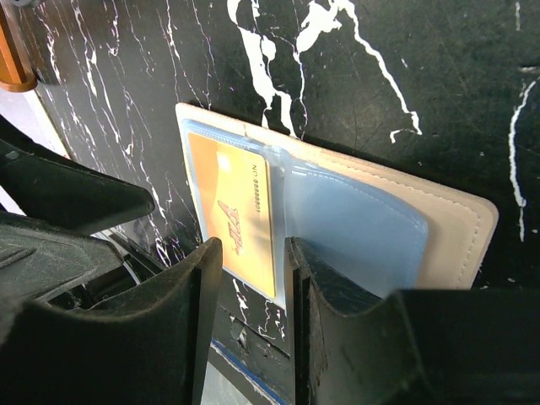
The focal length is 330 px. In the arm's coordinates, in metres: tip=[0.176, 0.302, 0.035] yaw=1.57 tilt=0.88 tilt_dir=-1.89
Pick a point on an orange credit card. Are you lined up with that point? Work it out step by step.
Orange credit card: at (231, 173)
Spot straight below the gripper: (271, 232)
Error right in the image ≈ -0.026 m
Error up in the image ≈ 0.021 m
Image right, in the arm's axes = (cos(yaw), sin(yaw)) = (cos(1.57), sin(1.57)) = (0.001, 1.000)
Image up, in the arm's axes = (-sin(yaw), cos(yaw)) = (-1.000, 0.001)
Move = error right × image right + error up × image up = -0.026 × (0.001, 1.000) + 0.021 × (-1.000, 0.001) = (-0.021, -0.026) m
Goal = tip + move = (0.176, 0.302) + (-0.021, -0.026) = (0.155, 0.276) m
Length of the move = √((-0.021)² + (-0.026)²) = 0.033 m
Lined up (within 0.02 m)? 0.033 ≥ 0.02, so no
